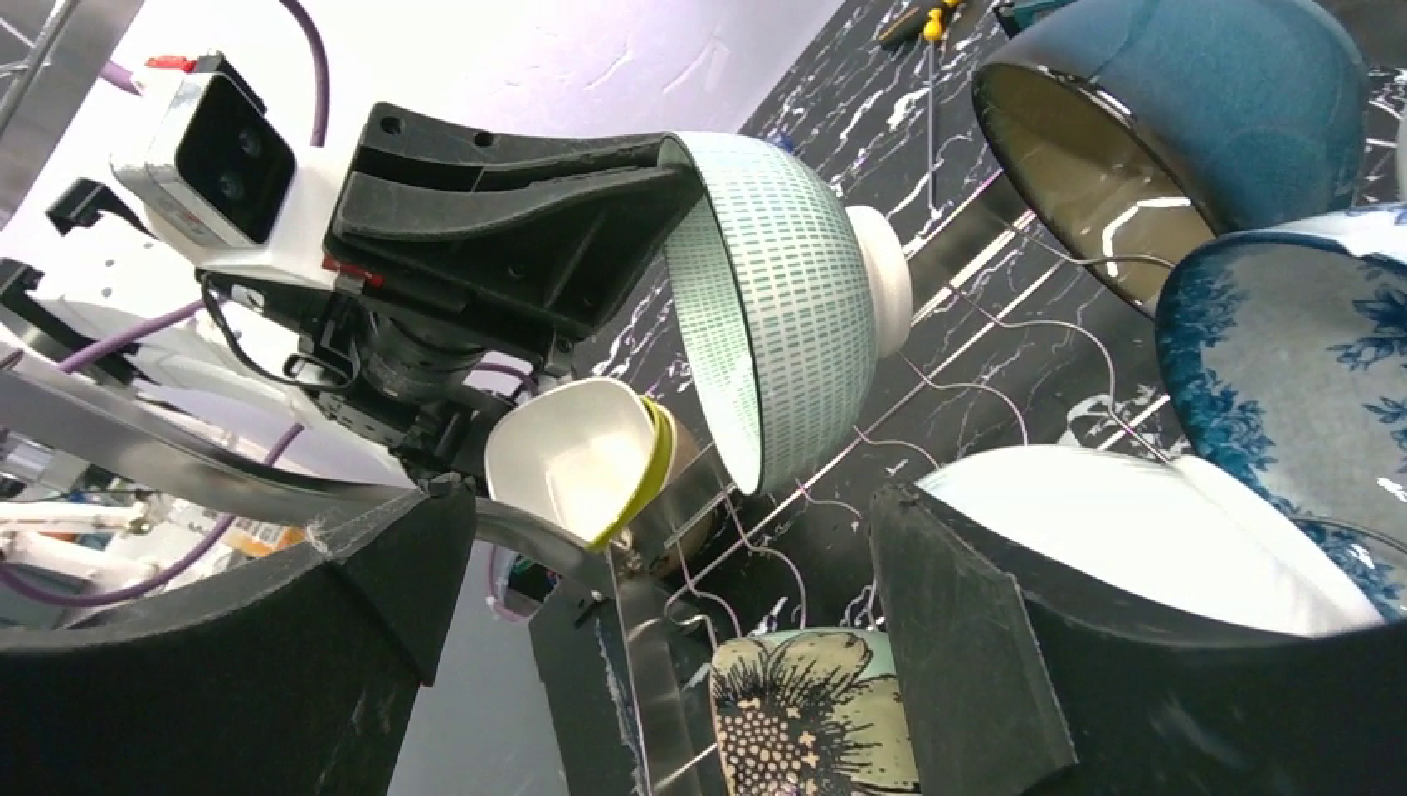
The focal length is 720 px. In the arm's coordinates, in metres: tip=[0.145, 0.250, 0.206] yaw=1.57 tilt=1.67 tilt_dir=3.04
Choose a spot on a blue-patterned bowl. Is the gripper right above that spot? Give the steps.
Blue-patterned bowl: pixel (1281, 307)
Going straight down, the gripper lands at: (1081, 759)
Offset right in the image ≈ 0.116 m
Offset up in the image ≈ 0.041 m
Image right, in the arm's axes = (cos(yaw), sin(yaw)) = (cos(1.57), sin(1.57)) = (0.001, 1.000)
Image up, in the arm's axes = (-sin(yaw), cos(yaw)) = (-1.000, 0.001)
Move = offset right × image right + offset up × image up = 0.116 × (0.001, 1.000) + 0.041 × (-1.000, 0.001) = (-0.041, 0.116) m
Target = tip + move = (0.145, 0.250) + (-0.041, 0.116) = (0.104, 0.366) m
Distance to move = √((-0.041)² + 0.116²) = 0.123 m
Lined up (within 0.02 m)? 0.123 ≥ 0.02, so no
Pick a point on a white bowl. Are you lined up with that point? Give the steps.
White bowl: pixel (569, 448)
Going straight down, the gripper lands at: (1081, 759)
Offset right in the image ≈ -0.208 m
Offset up in the image ≈ 0.230 m
Image right, in the arm's axes = (cos(yaw), sin(yaw)) = (cos(1.57), sin(1.57)) = (0.001, 1.000)
Image up, in the arm's axes = (-sin(yaw), cos(yaw)) = (-1.000, 0.001)
Move = offset right × image right + offset up × image up = -0.208 × (0.001, 1.000) + 0.230 × (-1.000, 0.001) = (-0.230, -0.208) m
Target = tip + move = (0.145, 0.250) + (-0.230, -0.208) = (-0.085, 0.042) m
Distance to move = √((-0.230)² + (-0.208)²) = 0.310 m
Lined up (within 0.02 m)? 0.310 ≥ 0.02, so no
